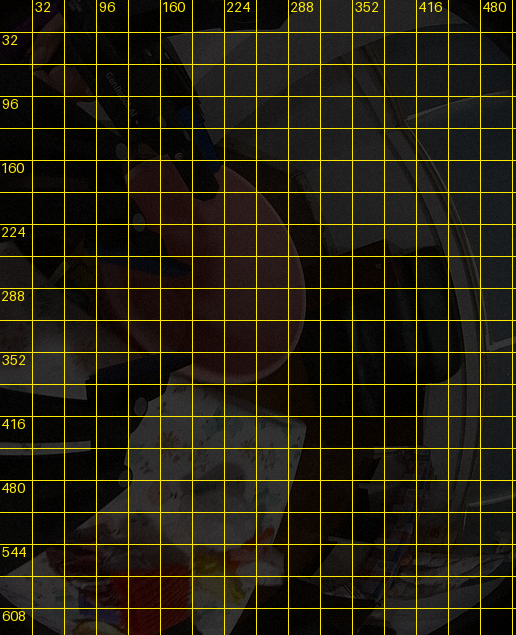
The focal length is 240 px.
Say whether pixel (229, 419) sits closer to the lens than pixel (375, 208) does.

yes

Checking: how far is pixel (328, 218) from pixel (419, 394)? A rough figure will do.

131 centimetres

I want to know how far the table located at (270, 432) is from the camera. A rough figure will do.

23 centimetres

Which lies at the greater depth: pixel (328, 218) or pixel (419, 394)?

pixel (328, 218)

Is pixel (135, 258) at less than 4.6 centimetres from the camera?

no

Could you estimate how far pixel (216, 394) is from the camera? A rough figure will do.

21 centimetres

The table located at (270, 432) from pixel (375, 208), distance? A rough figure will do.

162 centimetres

